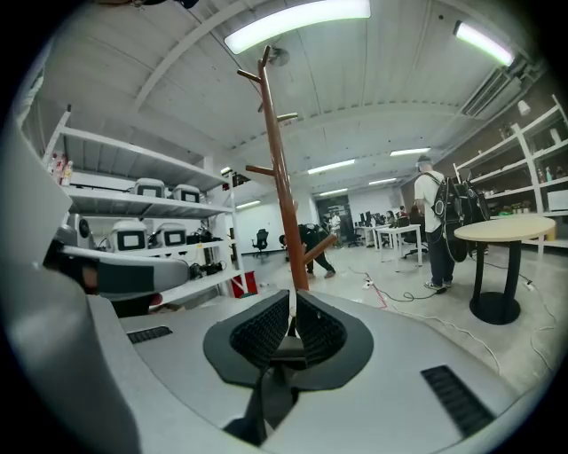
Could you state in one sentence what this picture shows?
The picture shows a wide-angle view from a gripper facing a brown wooden coat stand in a spacious indoor workspace with shelves, tables and people.
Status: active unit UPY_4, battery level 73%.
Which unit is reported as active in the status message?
UPY_4
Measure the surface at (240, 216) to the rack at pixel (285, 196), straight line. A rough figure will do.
5.4 m
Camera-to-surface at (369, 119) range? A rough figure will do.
1.8 m
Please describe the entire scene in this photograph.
A gripper with dark, textured jaws is in the foreground, with a brown wooden coat stand rising just beyond it. White shelving units stand on both sides of a large, brightly lit room, and a round-topped table is on the right. Several people are present, including one standing near the table with a dark backpack, and there are desks and chairs in the background.
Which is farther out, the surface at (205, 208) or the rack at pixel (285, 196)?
the surface at (205, 208)
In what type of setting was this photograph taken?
A large indoor workspace
